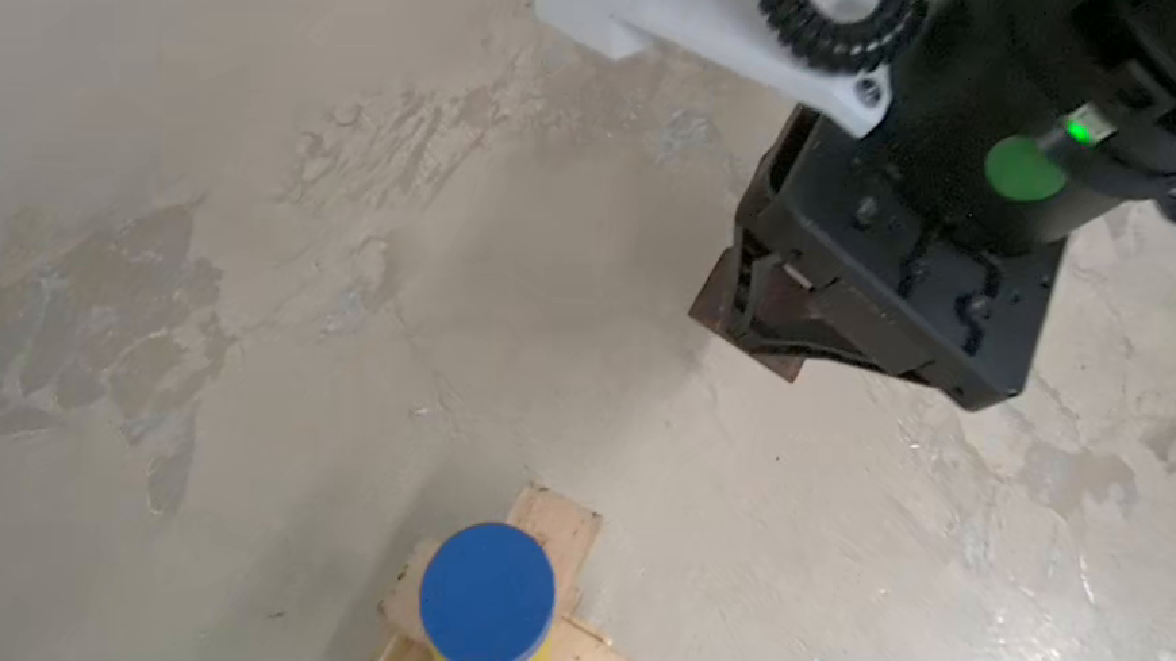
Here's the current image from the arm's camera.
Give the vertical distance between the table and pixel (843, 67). Approx. 19.3 cm
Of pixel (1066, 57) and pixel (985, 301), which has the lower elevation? Pixel (985, 301)
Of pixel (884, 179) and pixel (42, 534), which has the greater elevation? Pixel (884, 179)
